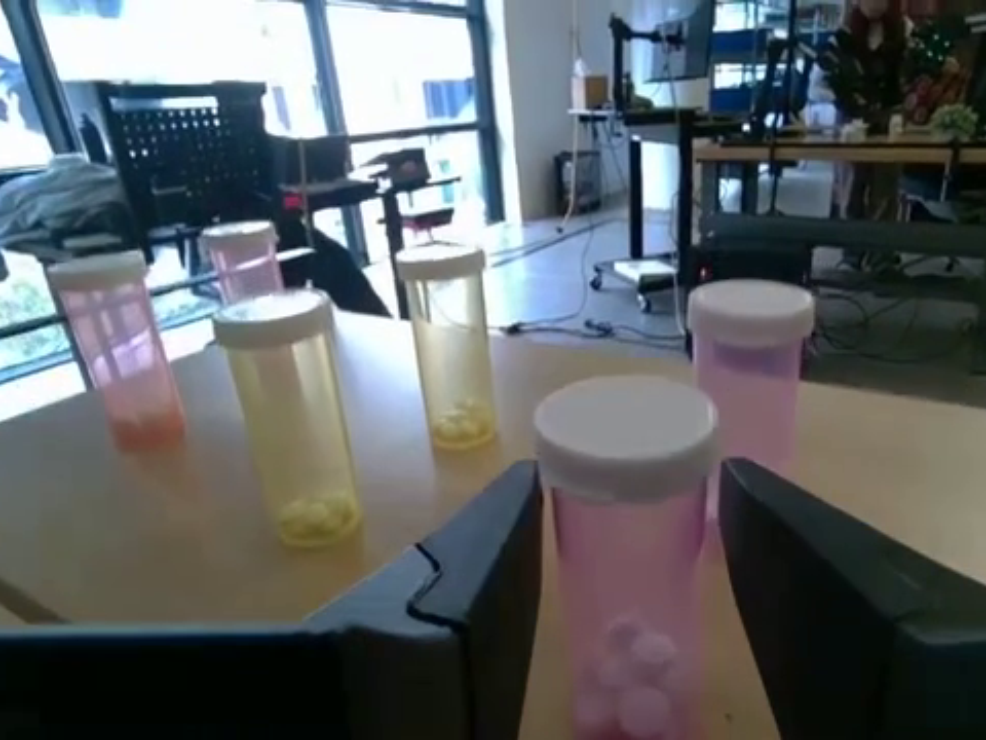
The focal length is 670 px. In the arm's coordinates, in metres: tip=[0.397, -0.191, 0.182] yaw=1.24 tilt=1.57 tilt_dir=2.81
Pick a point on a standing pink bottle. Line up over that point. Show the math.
Standing pink bottle: pixel (623, 566)
Spot straight below the gripper: (651, 698)
Error right in the image: about -0.004 m
Error up in the image: about -0.018 m (measured in the arm's xy plane; from this camera angle, the point appears above the landing spot)
Image right, in the arm's axes = (cos(yaw), sin(yaw)) = (cos(1.24), sin(1.24)) = (0.325, 0.946)
Image up, in the arm's axes = (-sin(yaw), cos(yaw)) = (-0.946, 0.325)
Move = error right * image right + error up * image up = -0.004 * (0.325, 0.946) + (-0.018) * (-0.946, 0.325) = (0.016, -0.010) m
Target = tip + move = (0.397, -0.191) + (0.016, -0.010) = (0.413, -0.201) m
Length of the move = sqrt(0.016^2 + (-0.010)^2) = 0.019 m
Lined up before moving (within 0.02 m)? 0.019 < 0.02, so yes
